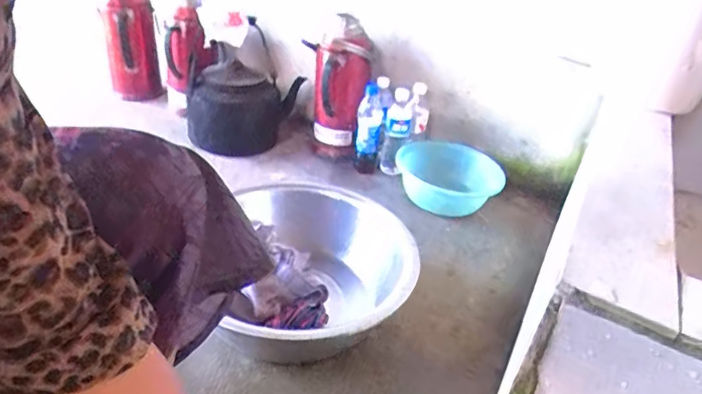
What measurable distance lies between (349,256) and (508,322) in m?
0.33

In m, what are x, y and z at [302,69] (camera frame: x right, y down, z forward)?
(-0.139, -0.368, 1.483)

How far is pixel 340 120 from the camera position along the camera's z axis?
1373 mm

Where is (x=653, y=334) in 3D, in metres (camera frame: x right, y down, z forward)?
(0.266, 0.122, 0.454)

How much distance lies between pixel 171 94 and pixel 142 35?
0.21 metres

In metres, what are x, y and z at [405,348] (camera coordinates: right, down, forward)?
(0.094, 0.262, 0.889)

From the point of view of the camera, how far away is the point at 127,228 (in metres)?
0.37

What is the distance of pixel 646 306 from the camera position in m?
0.55

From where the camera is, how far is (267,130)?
153.6cm

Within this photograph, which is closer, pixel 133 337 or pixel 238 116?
pixel 133 337

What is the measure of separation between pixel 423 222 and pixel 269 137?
57.4 cm

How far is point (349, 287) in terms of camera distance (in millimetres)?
982

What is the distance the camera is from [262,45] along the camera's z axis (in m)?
1.44

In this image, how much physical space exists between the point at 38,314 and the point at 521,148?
1275 mm

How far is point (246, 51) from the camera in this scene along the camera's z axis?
1.46 meters

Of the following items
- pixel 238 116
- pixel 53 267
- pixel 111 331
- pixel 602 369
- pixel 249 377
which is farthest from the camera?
pixel 238 116

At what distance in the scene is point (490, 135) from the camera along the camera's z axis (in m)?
1.42

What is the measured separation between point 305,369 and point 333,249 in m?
0.30

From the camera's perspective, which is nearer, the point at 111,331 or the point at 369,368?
the point at 111,331

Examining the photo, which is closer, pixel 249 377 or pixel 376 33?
pixel 249 377

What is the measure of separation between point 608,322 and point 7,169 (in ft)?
1.55

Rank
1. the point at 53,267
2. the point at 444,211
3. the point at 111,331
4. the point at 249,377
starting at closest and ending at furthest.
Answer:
1. the point at 53,267
2. the point at 111,331
3. the point at 249,377
4. the point at 444,211

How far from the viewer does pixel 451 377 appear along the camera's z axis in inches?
32.54
